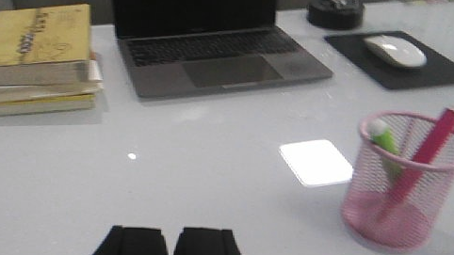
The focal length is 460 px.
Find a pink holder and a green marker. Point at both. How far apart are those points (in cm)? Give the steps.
Pink holder: at (392, 219), depth ≈ 41.4 cm
Green marker: at (380, 131), depth ≈ 39.2 cm
Difference across the image ≈ 8.0 cm
Depth difference = 41.4 - 39.2 = 2.2 cm
Total distance = √(difference across the image² + depth difference²) = √(8.0² + 2.2²) = 8.3 cm
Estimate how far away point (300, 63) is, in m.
0.75
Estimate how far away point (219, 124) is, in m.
0.61
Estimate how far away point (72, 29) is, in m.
0.69
